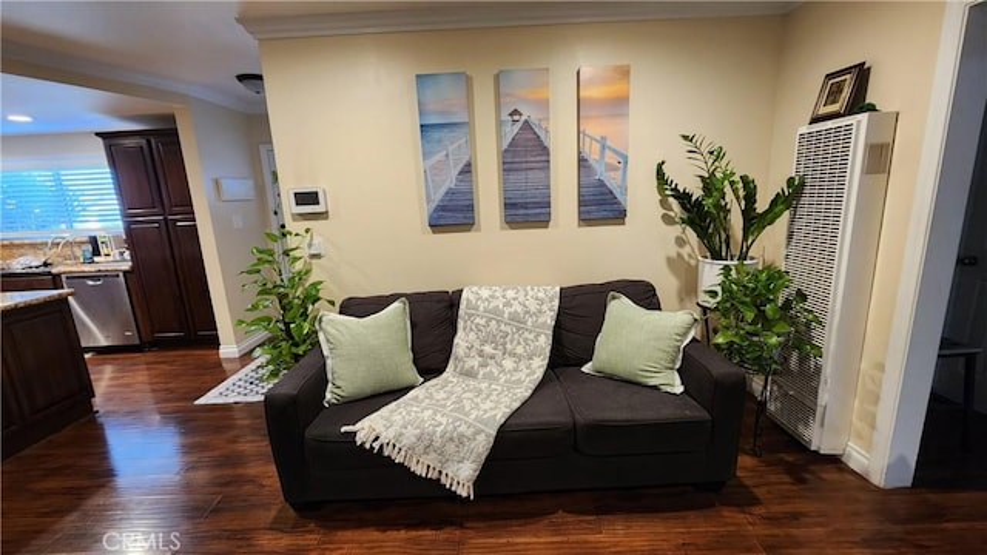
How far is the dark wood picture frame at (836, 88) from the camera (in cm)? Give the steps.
Endpoints: (865, 61), (810, 123)
Real size ≈ 40.0 cm
Size in pixels = √((865 − 810)² + (123 − 61)²) = 83 px
Focal length ≈ 410 px
Depth = focal length × real size ÷ size in pixels = 410 × 40.0 ÷ 83 = 197.6 cm
